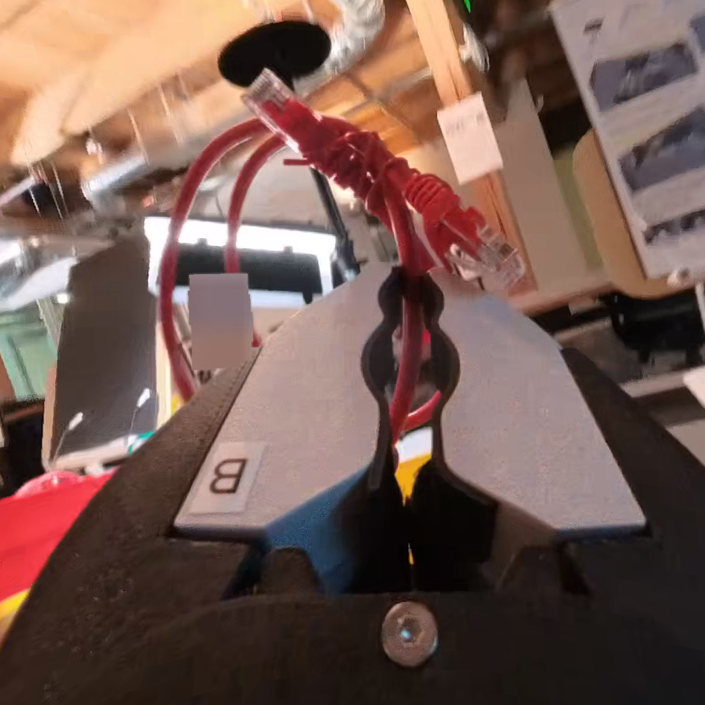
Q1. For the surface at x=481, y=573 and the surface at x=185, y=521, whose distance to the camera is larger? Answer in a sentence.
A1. That would be the surface at x=481, y=573.

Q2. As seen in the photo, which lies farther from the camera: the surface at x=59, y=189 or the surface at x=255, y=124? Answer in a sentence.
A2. The surface at x=59, y=189 is further.

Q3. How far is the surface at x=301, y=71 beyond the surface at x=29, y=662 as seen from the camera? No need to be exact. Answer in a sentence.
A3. The gap is 1.66 m.

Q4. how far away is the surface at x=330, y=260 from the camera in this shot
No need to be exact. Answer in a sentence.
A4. The camera is 0.77 m from the surface at x=330, y=260.

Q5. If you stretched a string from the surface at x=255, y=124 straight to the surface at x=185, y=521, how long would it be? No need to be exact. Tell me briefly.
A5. Looks like 0.13 m.

